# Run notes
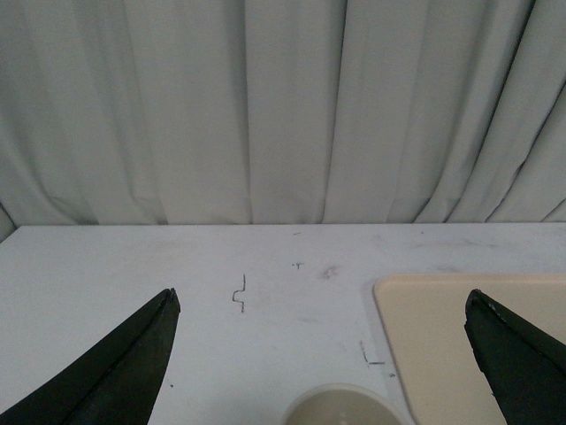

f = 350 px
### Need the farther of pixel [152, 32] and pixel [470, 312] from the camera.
Pixel [152, 32] is the more distant one.

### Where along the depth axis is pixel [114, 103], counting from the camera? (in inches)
I'd estimate 18.5 in.

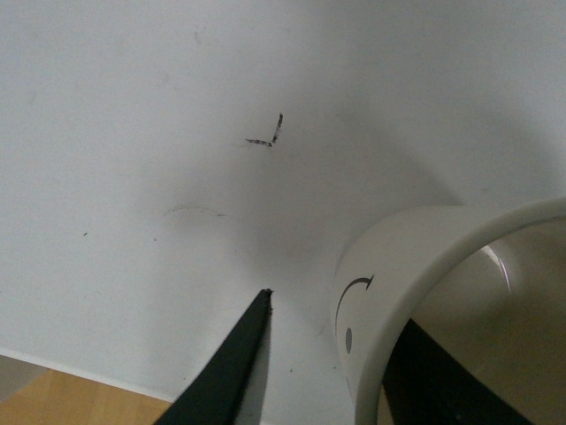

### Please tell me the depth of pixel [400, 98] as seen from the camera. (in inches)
Maybe 6.1 in.

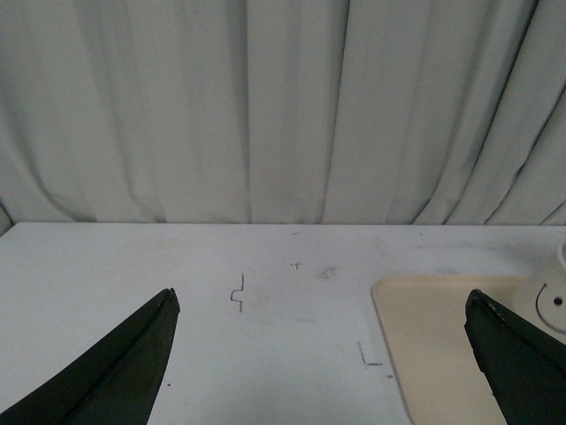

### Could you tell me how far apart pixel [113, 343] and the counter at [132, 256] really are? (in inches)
About 19.3 in, straight-line.

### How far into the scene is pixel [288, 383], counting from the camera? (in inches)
About 13.7 in from the camera.

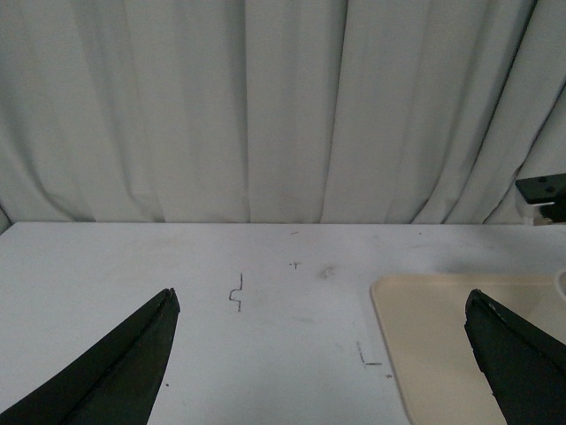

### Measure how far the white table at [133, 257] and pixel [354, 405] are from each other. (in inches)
14.4 in or so.

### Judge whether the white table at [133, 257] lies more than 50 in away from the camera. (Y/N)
N

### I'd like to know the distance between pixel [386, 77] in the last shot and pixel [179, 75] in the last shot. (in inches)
Straight line: 10.3 in.

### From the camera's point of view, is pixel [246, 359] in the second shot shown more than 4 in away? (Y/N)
N

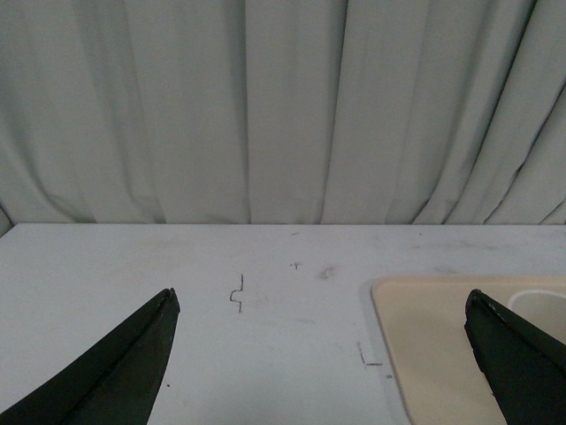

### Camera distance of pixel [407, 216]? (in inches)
23.6 in from the camera.

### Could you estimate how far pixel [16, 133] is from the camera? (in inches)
About 19.6 in from the camera.

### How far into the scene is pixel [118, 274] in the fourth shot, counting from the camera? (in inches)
I'd estimate 19.3 in.

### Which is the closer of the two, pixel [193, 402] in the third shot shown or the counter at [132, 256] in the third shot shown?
Closer: pixel [193, 402] in the third shot shown

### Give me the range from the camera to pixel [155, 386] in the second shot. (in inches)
It's roughly 5.9 in from the lens.

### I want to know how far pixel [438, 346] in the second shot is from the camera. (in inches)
3.0 in from the camera.

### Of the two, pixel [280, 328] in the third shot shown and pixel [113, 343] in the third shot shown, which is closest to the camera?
That would be pixel [113, 343] in the third shot shown.

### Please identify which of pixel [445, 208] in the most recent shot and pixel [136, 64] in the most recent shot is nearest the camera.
Pixel [136, 64] in the most recent shot is closer.

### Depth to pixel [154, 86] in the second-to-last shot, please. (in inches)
Somewhere near 17.5 in.

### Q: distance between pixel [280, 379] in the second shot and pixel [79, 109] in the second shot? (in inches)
Roughly 5.8 in.

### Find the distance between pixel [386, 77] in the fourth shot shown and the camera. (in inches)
Maybe 17.5 in.

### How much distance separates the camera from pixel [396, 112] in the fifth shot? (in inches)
18.7 in or so.

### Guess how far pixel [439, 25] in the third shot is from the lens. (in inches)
16.6 in or so.

